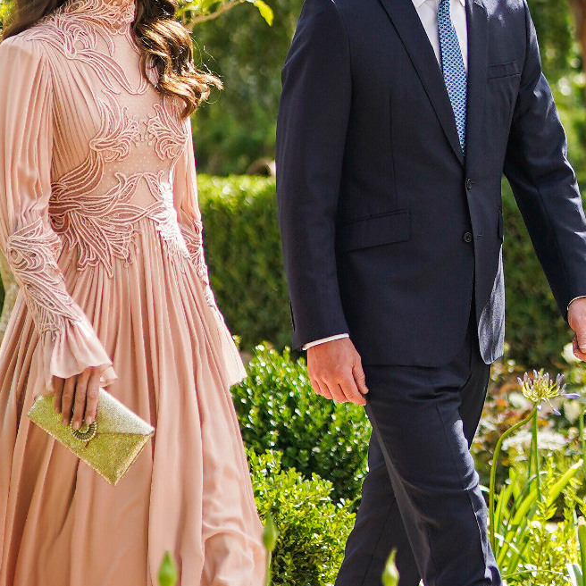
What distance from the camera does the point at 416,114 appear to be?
5965mm

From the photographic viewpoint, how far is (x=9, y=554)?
5804 millimetres

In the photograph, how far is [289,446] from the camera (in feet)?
29.1

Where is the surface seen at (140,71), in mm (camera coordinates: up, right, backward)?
(455, -314, -5991)

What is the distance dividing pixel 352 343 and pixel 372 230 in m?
0.25

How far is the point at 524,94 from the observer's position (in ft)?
20.8

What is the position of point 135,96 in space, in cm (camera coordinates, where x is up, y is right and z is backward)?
(40, -32, -591)

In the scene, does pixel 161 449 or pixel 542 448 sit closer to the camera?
pixel 161 449

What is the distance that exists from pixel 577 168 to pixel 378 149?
94.0 ft

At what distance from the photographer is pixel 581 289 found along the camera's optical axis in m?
6.19

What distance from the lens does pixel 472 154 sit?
19.7 ft

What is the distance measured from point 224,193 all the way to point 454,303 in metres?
12.5

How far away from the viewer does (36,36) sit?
18.8 ft

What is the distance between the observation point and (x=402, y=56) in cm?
599

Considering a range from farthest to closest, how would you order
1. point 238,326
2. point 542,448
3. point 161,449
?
point 238,326, point 542,448, point 161,449

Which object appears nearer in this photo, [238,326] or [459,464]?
[459,464]

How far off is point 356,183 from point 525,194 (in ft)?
1.80

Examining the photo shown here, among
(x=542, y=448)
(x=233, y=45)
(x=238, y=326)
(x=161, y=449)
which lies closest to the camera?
(x=161, y=449)

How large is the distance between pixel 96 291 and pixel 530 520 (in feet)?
8.01

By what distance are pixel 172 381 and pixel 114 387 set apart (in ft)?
0.38

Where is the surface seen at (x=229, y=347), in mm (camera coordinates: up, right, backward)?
(-117, -136, -6201)

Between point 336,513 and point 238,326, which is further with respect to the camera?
point 238,326

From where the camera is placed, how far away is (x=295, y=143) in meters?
5.92
